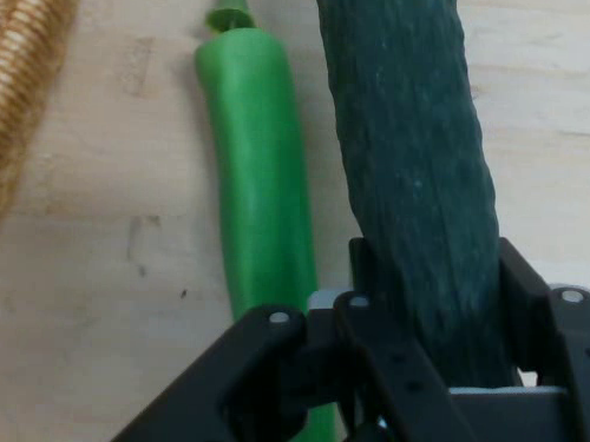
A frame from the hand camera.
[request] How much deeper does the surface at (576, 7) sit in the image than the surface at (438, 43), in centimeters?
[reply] Depth difference is 9.0 cm.
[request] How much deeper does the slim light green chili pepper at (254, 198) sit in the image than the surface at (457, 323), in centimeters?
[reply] Depth difference is 6.3 cm.
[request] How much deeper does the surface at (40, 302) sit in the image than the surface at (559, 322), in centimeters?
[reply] Depth difference is 10.8 cm.
